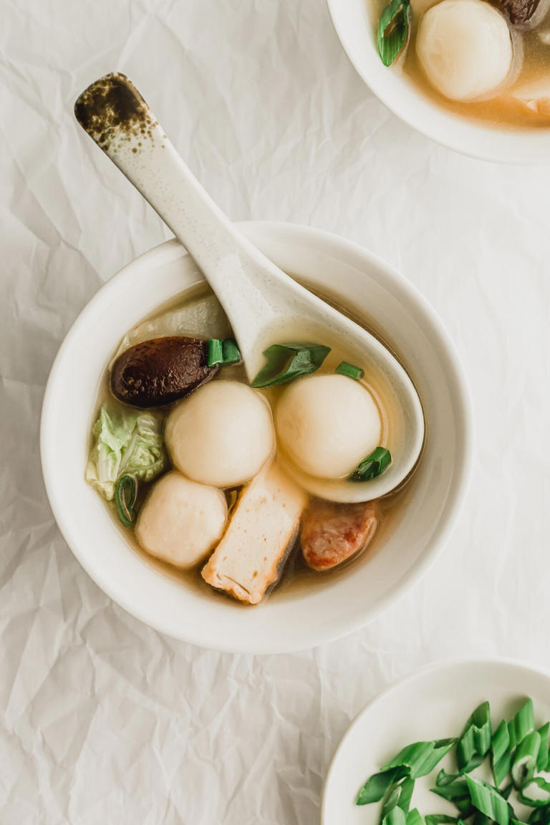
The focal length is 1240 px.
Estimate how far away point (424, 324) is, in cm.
37.9
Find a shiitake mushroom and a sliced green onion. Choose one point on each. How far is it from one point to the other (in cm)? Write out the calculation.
Shiitake mushroom: at (160, 371), depth ≈ 38.8 cm
Sliced green onion: at (289, 363), depth ≈ 40.6 cm
Difference across the image ≈ 4.1 cm
Depth difference = 40.6 - 38.8 = 1.8 cm
Distance = √(difference across the image² + depth difference²) = √(4.1² + 1.8²) = 4.5 cm
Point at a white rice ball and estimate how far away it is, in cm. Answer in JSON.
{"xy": [220, 434], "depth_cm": 39.1}
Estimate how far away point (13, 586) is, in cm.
43.7
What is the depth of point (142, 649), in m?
0.438
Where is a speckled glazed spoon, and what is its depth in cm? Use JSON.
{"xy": [240, 264], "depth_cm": 37.9}
